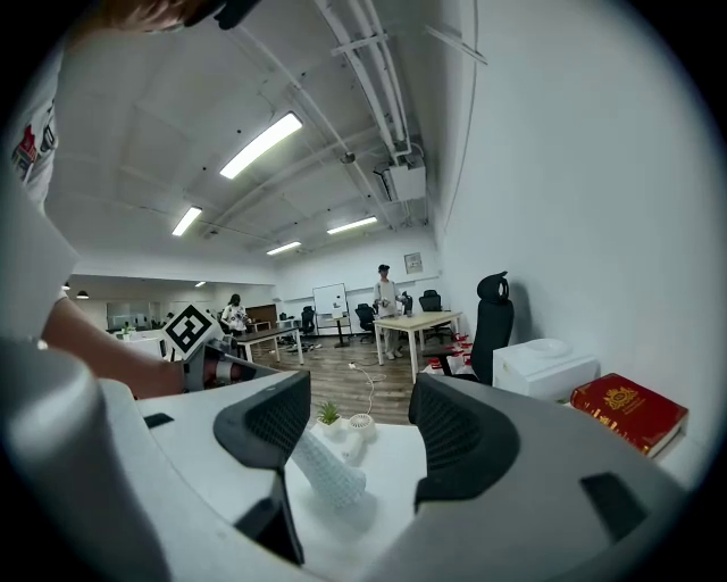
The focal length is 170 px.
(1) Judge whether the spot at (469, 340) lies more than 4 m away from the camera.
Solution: no
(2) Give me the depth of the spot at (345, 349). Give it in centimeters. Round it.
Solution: 406 cm.
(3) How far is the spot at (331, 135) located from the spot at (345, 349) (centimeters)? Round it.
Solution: Looks like 431 cm.
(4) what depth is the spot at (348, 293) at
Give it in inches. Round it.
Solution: I'd estimate 216 in.
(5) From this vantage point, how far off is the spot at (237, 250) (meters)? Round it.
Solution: Around 4.92 m.
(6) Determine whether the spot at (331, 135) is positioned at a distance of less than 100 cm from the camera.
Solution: no
